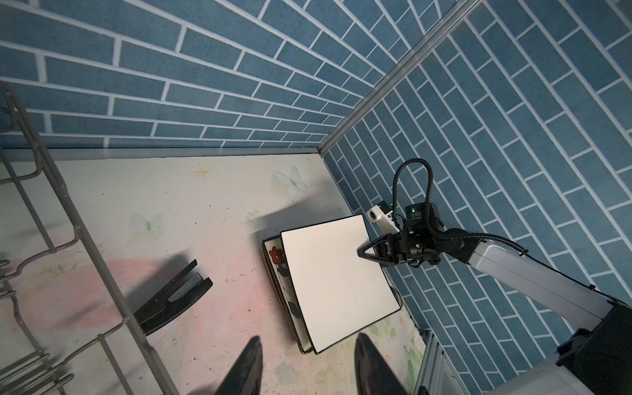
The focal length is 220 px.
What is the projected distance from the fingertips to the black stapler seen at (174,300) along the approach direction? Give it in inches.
~6.2 in
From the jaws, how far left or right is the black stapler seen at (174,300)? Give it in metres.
left: 0.184 m
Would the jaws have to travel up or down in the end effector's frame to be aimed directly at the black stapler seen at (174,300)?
down
